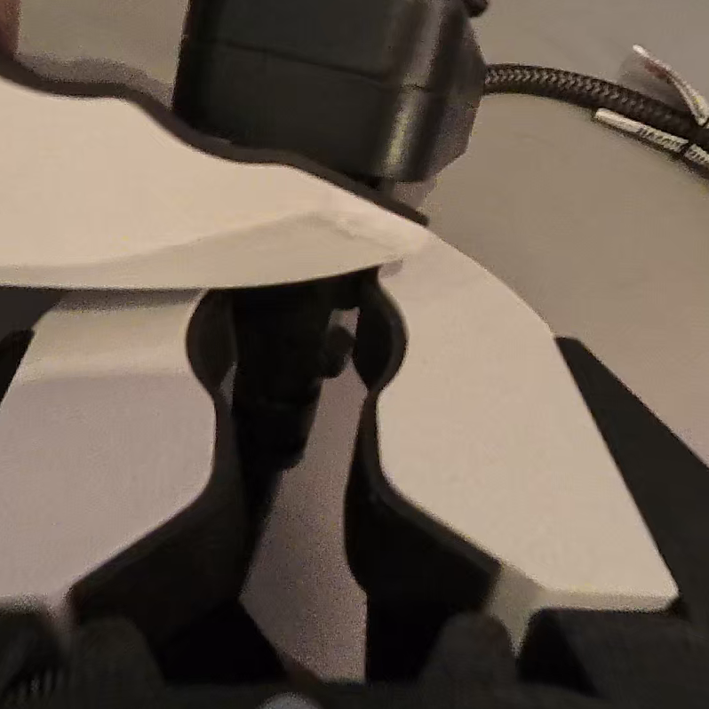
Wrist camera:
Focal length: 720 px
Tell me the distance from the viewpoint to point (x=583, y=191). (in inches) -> 8.8 inches.
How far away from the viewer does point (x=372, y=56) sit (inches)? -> 3.4 inches.
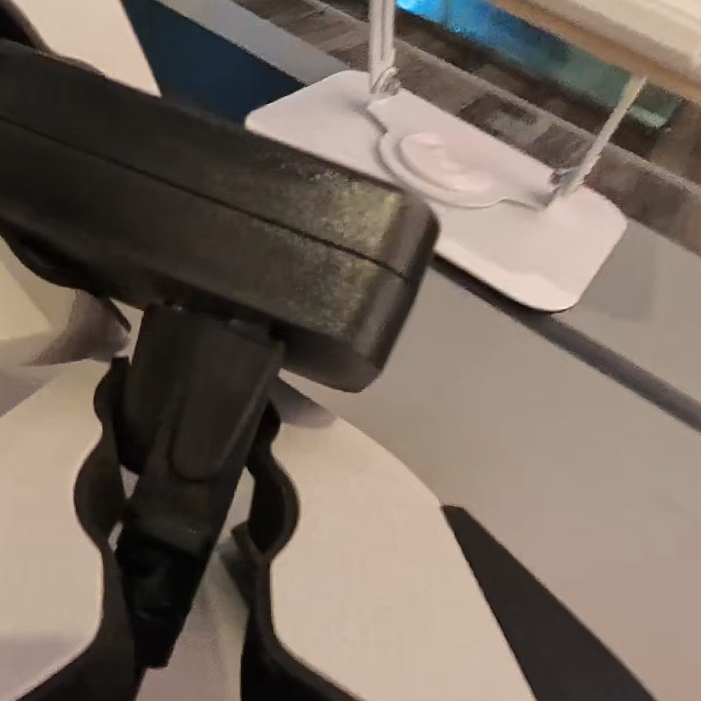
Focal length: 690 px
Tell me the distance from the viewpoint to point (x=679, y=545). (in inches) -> 12.6 inches.
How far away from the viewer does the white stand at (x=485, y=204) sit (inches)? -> 18.2 inches.
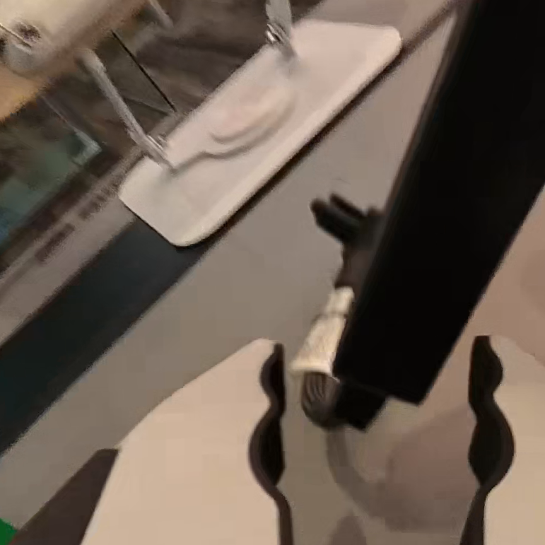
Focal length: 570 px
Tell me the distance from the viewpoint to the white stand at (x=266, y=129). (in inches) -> 17.9 inches.
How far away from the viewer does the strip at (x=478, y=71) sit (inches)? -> 3.6 inches.
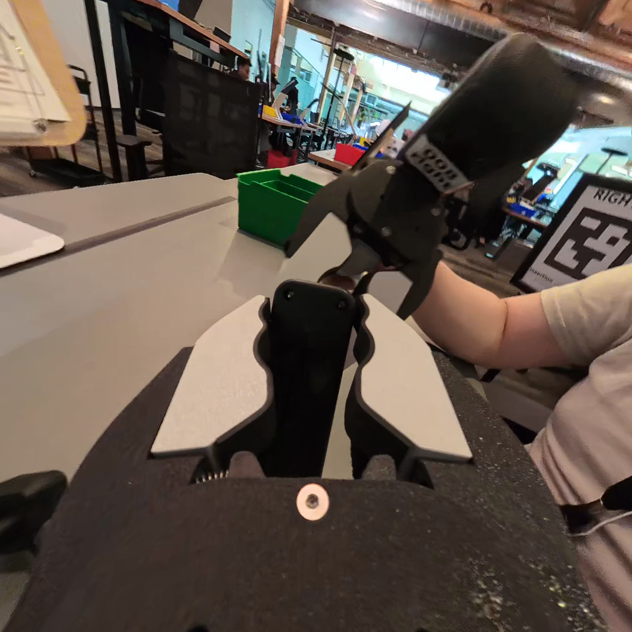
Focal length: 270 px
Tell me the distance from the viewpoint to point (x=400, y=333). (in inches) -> 4.0 inches.
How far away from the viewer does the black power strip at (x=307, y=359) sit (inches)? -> 4.8 inches.
